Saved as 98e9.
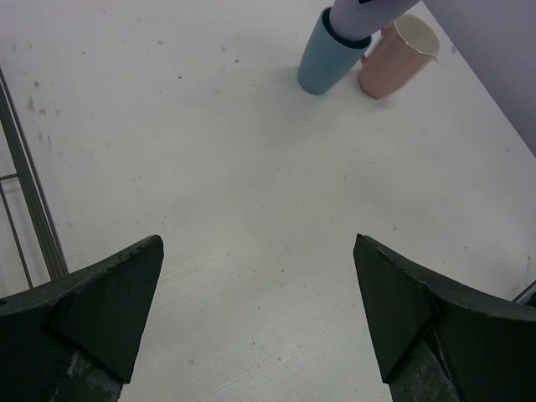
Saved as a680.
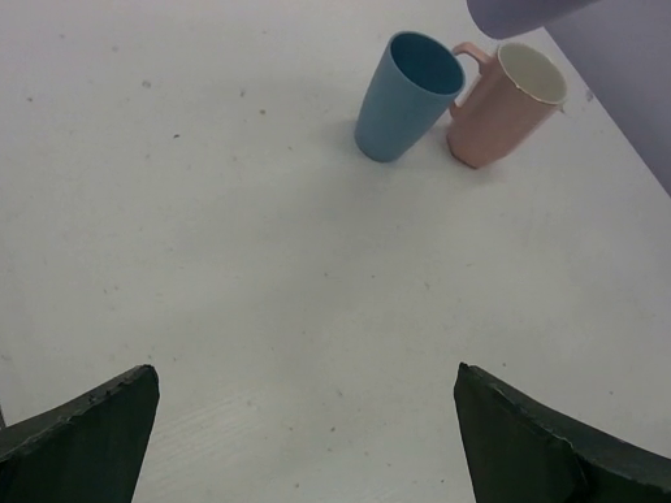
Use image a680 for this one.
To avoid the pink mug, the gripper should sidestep left.
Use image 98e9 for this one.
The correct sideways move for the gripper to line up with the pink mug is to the right.
